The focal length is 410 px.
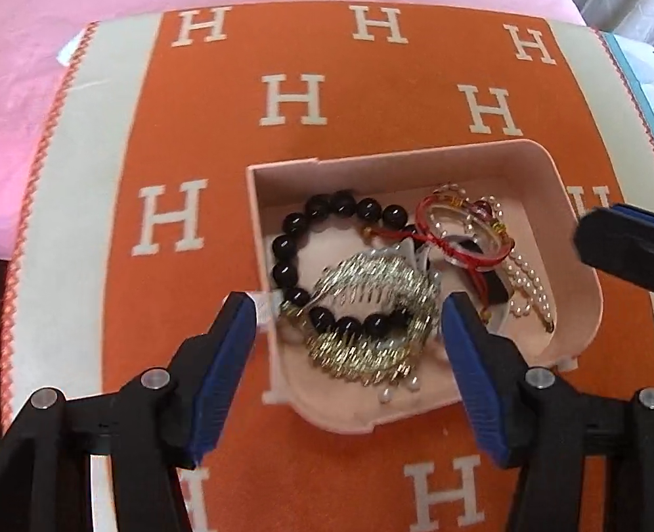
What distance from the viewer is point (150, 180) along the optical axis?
0.796ft

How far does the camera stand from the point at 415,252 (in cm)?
20.4

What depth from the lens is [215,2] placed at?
0.459 metres

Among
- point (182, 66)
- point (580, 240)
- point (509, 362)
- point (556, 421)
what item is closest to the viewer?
point (556, 421)

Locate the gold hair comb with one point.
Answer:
(371, 302)

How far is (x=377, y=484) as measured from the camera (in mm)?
201

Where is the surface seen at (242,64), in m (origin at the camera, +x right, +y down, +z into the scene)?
(-0.066, -0.149, 0.273)

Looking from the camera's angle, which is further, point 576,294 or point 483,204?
point 483,204

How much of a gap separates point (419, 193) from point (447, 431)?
14.5 cm

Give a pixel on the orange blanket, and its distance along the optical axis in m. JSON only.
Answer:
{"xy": [203, 302], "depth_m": 0.224}

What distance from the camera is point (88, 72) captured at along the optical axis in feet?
0.865

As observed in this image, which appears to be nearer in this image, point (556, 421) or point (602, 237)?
point (556, 421)

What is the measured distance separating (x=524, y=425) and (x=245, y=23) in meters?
0.333

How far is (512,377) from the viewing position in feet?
0.271

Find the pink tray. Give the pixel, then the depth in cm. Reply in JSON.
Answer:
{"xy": [518, 152], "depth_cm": 22.1}

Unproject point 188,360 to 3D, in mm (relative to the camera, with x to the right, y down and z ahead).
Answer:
(-33, 23, 92)

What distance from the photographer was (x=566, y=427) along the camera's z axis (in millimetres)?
64

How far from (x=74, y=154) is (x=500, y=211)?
29.9 centimetres

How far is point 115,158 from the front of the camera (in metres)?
0.245

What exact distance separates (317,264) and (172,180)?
10.8 cm
